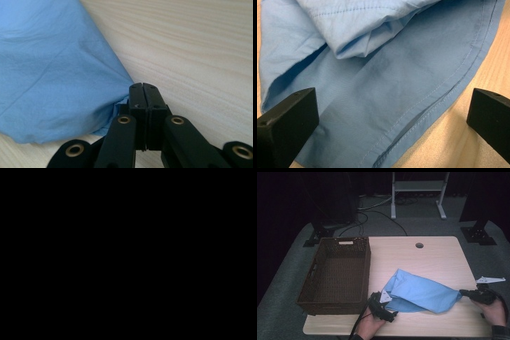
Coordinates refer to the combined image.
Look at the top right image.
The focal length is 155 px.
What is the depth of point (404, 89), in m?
0.104
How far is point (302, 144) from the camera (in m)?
0.068
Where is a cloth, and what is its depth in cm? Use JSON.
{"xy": [388, 104], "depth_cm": 9.9}
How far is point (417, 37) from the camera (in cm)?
12.3
